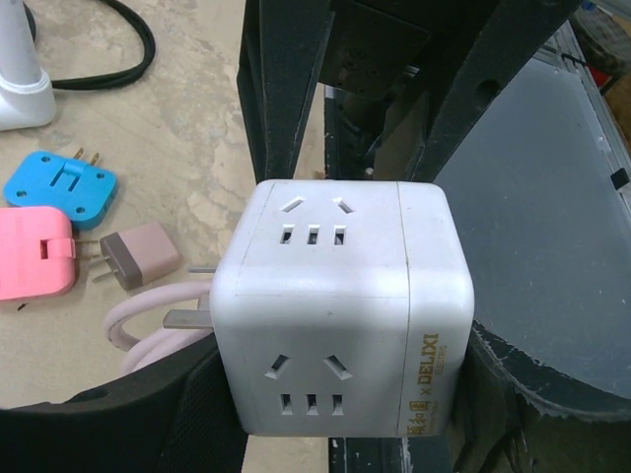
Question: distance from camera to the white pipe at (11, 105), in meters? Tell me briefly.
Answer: In this image, the depth of the white pipe at (11, 105) is roughly 0.330 meters.

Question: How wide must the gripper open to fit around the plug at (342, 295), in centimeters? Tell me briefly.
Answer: A gripper closing on the plug at (342, 295) needs an opening of about 5.6 centimeters.

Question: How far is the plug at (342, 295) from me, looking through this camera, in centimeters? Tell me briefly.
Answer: Seen from the camera, the plug at (342, 295) lies at a depth of 8.9 centimeters.

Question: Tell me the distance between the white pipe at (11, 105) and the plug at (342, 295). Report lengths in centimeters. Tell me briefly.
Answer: From the white pipe at (11, 105) to the plug at (342, 295) it is 39.0 centimeters.

